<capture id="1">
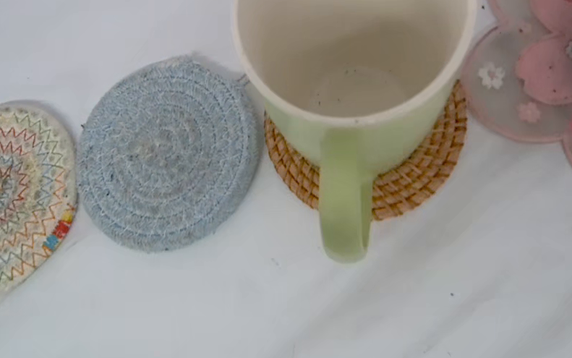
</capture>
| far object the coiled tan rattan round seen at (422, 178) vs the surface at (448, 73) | coiled tan rattan round seen at (422, 178) |
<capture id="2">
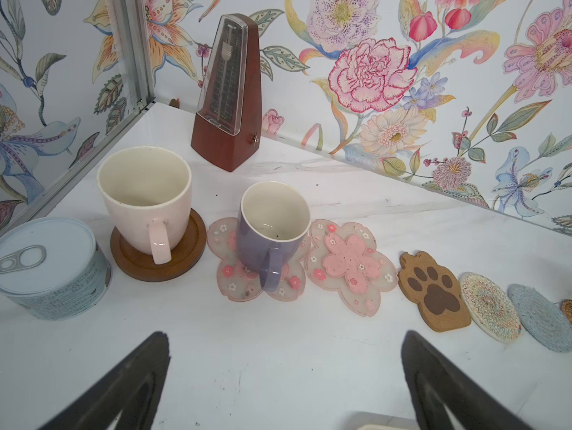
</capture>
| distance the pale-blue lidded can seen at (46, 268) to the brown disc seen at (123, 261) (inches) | 2.8 |
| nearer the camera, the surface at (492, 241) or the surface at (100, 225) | surface at (100, 225) |
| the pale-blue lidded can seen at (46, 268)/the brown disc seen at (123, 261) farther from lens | brown disc |
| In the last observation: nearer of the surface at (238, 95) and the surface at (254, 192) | surface at (254, 192) |
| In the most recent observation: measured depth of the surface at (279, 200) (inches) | 12.9 |
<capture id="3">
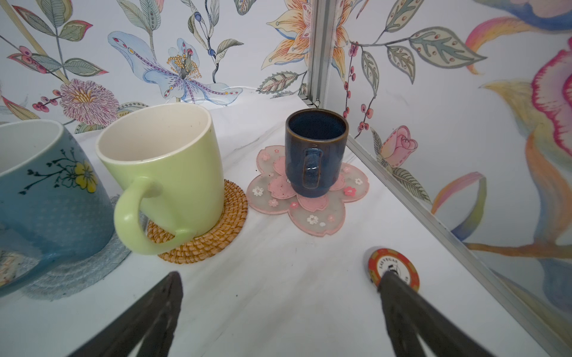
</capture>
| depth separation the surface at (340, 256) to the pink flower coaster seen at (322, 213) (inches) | 1.3 |
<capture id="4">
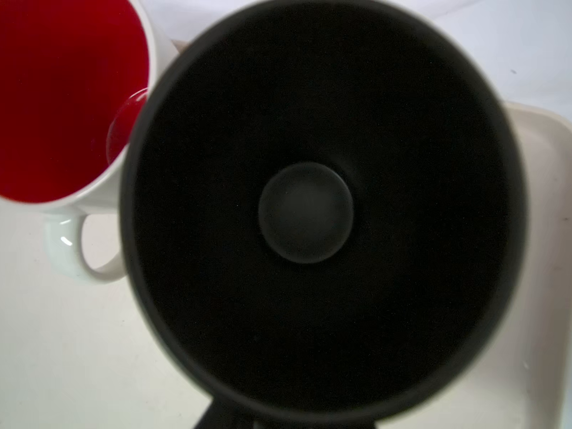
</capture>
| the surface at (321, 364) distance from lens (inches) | 2.9 |
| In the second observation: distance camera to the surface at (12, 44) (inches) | 10.7 |
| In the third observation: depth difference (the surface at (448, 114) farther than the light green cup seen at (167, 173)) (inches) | 3.9 |
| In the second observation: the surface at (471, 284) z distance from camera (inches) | 16.5 |
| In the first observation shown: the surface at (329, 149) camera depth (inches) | 6.3 |
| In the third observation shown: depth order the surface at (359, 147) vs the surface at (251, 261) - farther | surface at (359, 147) |
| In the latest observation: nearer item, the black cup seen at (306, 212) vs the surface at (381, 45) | surface at (381, 45) |
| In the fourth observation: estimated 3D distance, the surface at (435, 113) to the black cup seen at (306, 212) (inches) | 3.4 |
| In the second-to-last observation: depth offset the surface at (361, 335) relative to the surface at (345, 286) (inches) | -0.9 |
